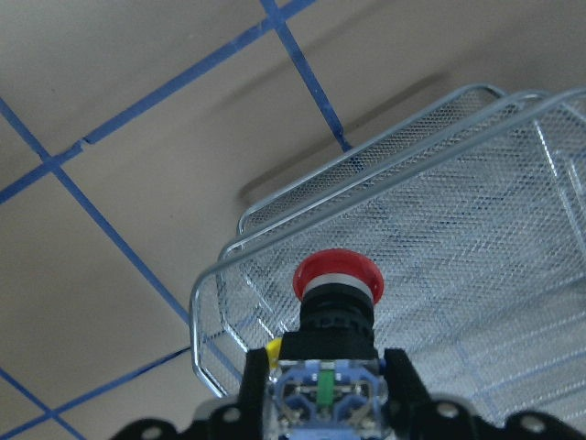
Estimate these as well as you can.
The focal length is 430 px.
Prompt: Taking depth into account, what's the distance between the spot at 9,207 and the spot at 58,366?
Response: 7.9 inches.

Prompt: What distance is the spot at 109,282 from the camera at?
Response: 17.4 inches.

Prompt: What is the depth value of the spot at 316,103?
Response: 14.3 inches.

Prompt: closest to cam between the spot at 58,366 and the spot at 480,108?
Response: The spot at 480,108.

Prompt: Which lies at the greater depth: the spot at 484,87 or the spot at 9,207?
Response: The spot at 9,207.

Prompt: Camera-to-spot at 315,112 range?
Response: 14.4 inches.

